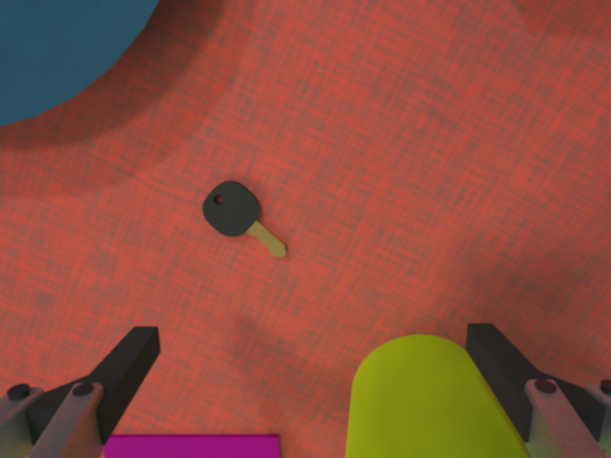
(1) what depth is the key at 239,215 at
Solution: Around 0.177 m.
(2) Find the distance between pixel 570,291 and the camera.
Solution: That's 0.187 m.
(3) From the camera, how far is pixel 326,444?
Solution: 0.213 m or so.
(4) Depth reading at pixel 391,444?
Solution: Depth: 0.133 m.
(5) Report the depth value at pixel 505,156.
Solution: About 0.171 m from the camera.
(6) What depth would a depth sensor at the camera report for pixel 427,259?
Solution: 0.184 m.
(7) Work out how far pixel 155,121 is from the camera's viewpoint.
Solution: 0.170 m, roughly.
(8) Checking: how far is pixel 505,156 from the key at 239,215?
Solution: It's about 0.106 m.
